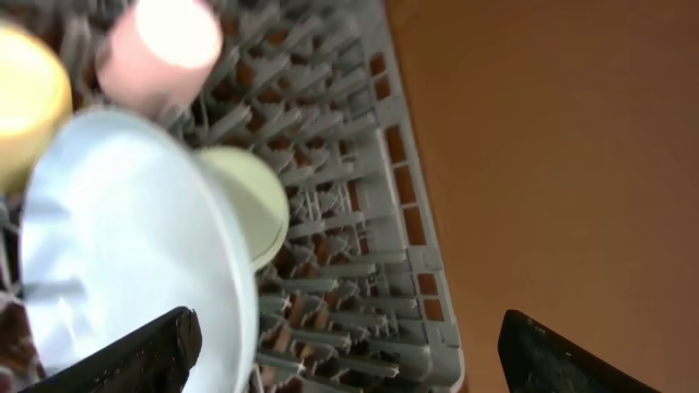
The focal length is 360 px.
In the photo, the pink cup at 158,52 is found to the left of the gripper.
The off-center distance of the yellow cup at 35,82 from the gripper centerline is 15.7 centimetres left.
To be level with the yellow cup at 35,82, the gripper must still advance 11.2 centimetres.
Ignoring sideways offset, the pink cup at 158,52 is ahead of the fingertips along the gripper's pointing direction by 17.0 centimetres.
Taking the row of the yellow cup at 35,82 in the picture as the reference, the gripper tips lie below it.
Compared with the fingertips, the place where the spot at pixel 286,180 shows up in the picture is higher.
